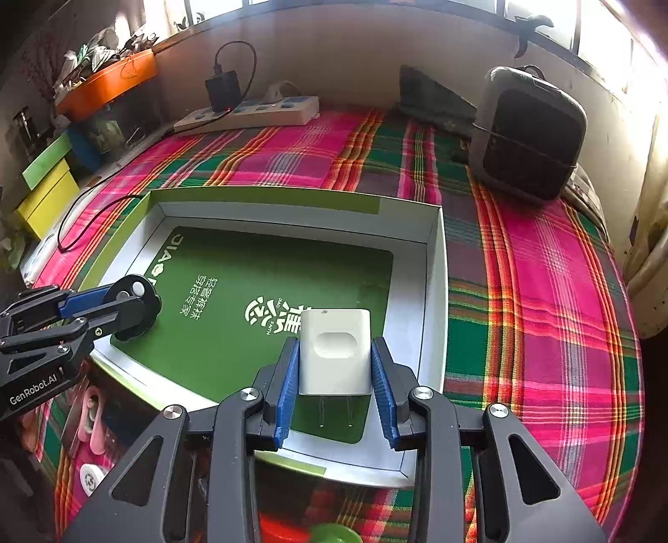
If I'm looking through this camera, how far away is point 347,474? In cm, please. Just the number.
7.4
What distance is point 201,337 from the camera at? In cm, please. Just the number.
13.8
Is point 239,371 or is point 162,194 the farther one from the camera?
point 162,194
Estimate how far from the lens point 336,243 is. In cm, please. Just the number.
17.2
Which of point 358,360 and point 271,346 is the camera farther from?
point 271,346
